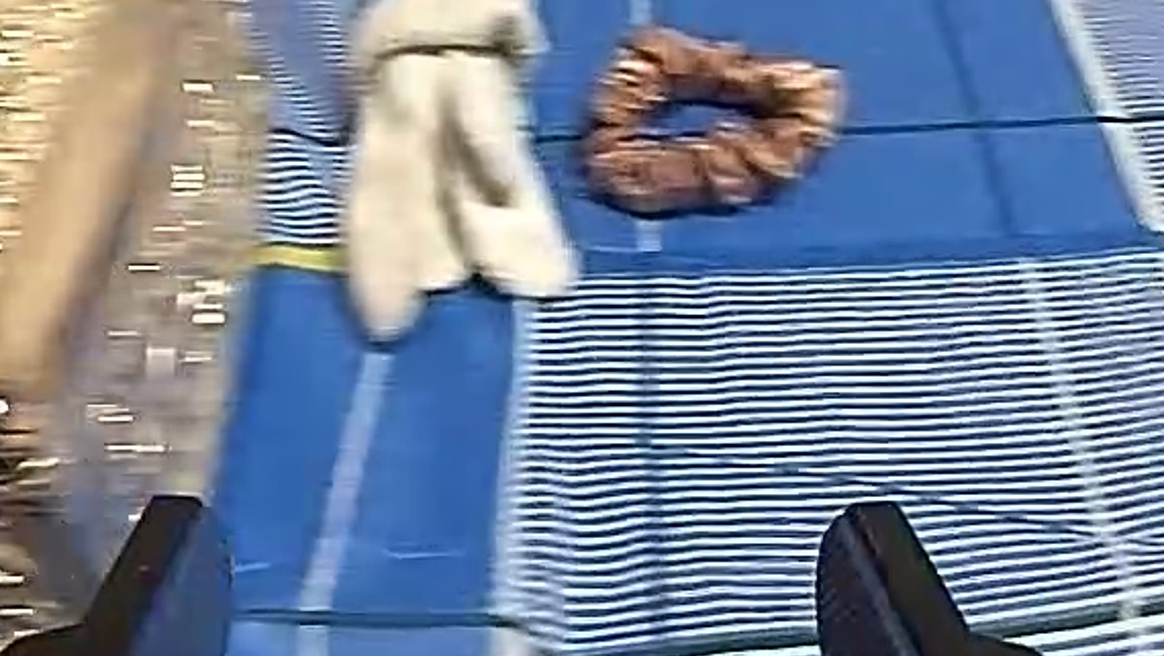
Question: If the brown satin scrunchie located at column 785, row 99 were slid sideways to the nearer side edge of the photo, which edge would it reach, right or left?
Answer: right

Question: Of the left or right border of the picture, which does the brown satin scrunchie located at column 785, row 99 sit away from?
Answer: left

